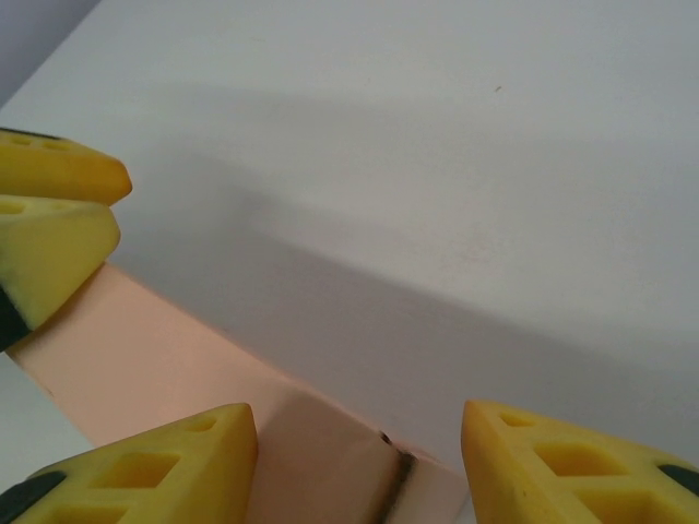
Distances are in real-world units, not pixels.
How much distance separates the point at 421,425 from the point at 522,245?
9.6 centimetres

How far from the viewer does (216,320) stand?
0.800 feet

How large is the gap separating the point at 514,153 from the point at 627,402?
0.133 metres

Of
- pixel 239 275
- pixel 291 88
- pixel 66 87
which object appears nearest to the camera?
pixel 239 275

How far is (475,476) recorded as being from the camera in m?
0.085

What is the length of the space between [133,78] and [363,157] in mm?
303

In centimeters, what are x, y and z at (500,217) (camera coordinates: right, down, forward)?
(7.5, -2.2, 21.5)

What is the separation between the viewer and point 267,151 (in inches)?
11.85

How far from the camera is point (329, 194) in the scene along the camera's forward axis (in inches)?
10.30

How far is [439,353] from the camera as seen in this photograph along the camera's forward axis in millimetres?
193

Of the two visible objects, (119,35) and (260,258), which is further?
(119,35)

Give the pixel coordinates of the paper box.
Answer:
[164, 359]

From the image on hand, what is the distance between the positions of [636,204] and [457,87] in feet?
0.424

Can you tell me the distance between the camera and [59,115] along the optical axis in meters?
0.445

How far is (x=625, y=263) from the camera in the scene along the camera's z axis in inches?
7.24

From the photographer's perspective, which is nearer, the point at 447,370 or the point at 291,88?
the point at 447,370

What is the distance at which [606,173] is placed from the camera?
0.207m

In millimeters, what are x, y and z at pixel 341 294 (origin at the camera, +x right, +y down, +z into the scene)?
(-6, 17, 225)
